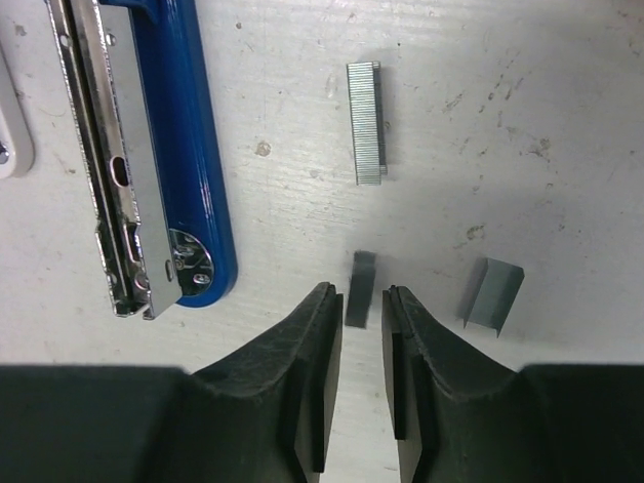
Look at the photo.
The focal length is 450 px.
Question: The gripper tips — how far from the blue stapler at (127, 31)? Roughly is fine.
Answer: 4in

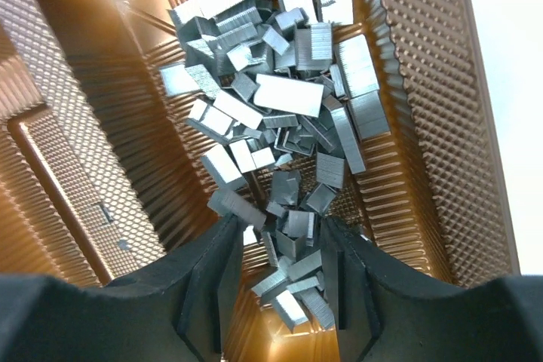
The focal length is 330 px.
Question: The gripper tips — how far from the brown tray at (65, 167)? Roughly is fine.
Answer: 5in

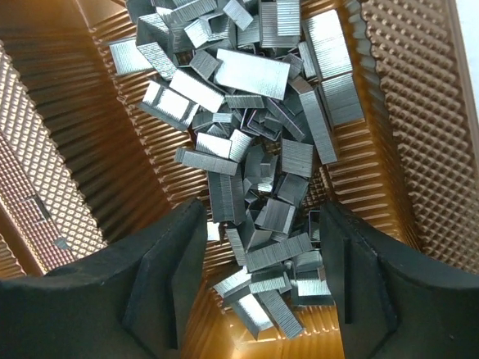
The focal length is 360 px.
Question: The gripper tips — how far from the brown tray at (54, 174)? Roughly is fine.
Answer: 3in

